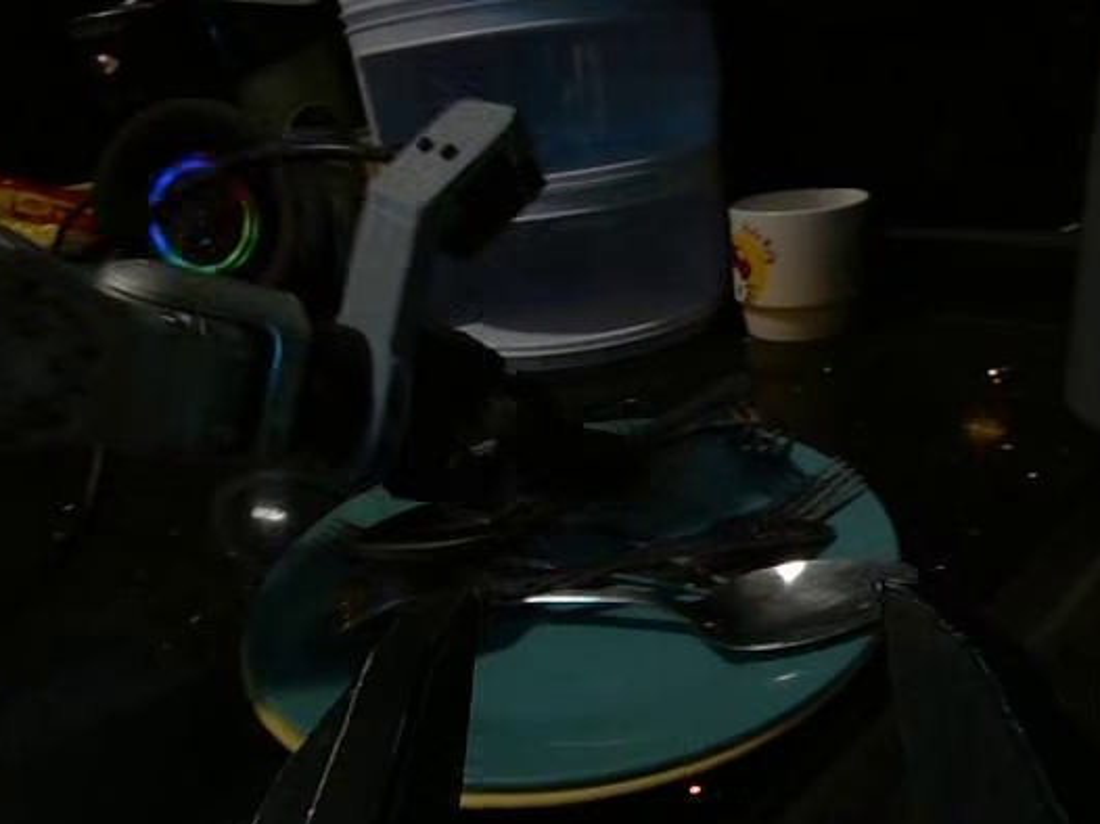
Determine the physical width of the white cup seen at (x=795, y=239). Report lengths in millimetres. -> 76 millimetres
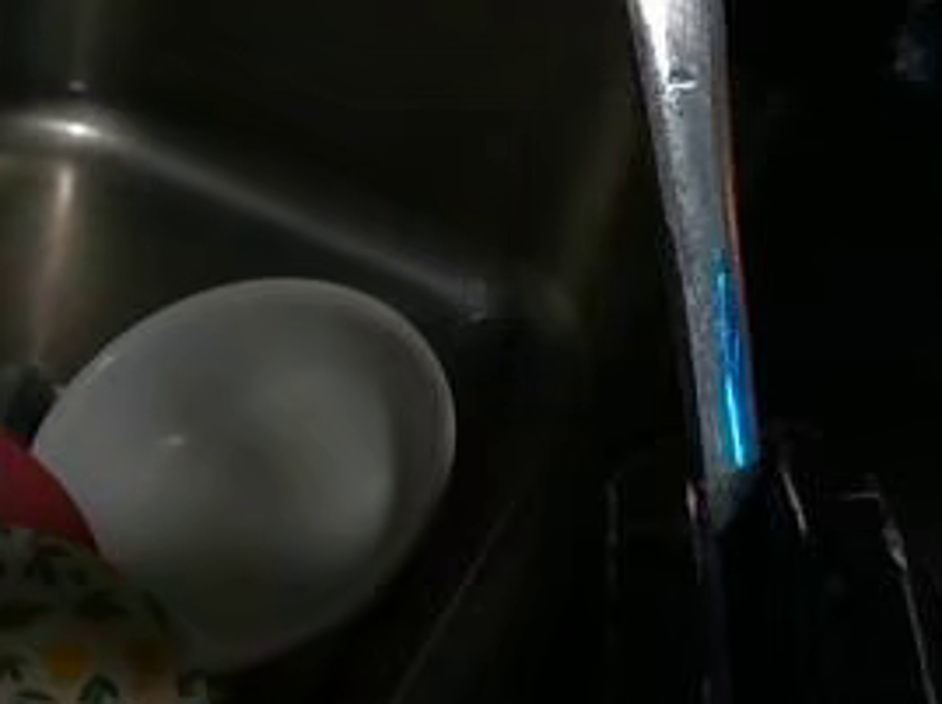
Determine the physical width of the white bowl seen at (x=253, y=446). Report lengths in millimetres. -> 133 millimetres
